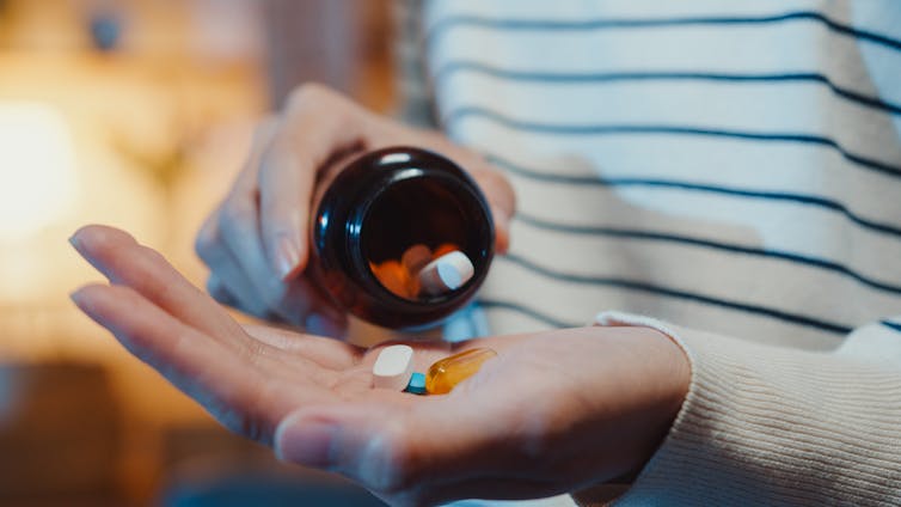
Q1. Any idea how wide the white pill at (446, 273) is in mm?
A1. 11 mm

Q2. How long is the orange capsule at (455, 370) in actual size in mm?
A2. 21 mm

Q3. Tell me how far into the scene the orange capsule at (455, 370) sits, measured from the camera. Answer in mm.
A3. 336 mm

